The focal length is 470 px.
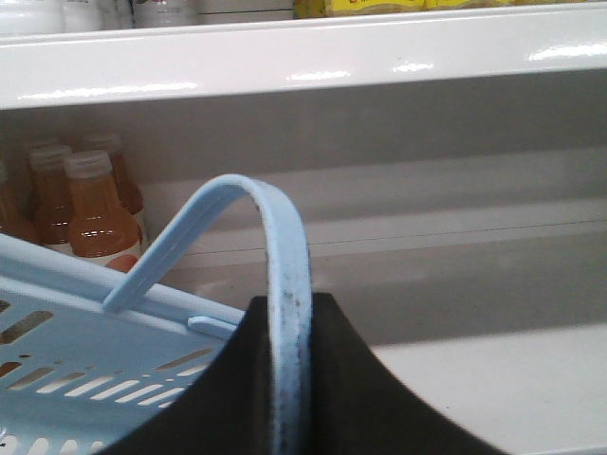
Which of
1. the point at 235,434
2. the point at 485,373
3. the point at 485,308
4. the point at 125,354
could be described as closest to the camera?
the point at 235,434

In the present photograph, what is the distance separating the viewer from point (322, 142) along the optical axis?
21.94 inches

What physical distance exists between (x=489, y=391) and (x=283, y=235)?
1.199 feet

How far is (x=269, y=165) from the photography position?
573 millimetres

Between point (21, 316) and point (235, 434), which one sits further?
point (21, 316)

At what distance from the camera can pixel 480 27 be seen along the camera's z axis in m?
0.226

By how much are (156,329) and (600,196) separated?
2.152 ft

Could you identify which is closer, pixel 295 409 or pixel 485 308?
pixel 295 409

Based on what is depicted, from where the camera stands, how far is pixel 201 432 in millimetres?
61

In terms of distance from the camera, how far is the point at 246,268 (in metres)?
0.606

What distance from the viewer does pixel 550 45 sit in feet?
0.755

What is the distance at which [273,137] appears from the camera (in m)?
0.546

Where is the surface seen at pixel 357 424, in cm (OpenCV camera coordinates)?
(0.9, 3.0, 6.4)

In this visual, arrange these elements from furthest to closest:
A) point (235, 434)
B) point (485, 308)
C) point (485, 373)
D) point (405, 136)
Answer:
1. point (405, 136)
2. point (485, 308)
3. point (485, 373)
4. point (235, 434)

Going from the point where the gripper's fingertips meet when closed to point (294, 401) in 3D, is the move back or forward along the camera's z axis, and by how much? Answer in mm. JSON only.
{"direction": "back", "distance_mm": 32}

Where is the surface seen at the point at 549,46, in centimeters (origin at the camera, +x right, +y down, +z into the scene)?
(12.6, -7.9, 23.0)

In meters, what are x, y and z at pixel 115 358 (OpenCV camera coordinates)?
(-0.080, 0.068, 0.212)

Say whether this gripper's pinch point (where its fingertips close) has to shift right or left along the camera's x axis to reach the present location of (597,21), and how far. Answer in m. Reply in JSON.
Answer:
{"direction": "right", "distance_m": 0.149}

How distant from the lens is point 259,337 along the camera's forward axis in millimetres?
91

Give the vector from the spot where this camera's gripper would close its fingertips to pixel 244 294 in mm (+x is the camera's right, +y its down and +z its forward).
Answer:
(-58, 72, 433)

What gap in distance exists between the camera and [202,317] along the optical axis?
198mm

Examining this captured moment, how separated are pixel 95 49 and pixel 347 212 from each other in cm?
45.9

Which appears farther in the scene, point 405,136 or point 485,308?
point 405,136

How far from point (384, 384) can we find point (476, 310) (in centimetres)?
47.5

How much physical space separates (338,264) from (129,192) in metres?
0.271

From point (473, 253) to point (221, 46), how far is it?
50.9cm

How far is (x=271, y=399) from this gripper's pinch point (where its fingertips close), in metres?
0.048
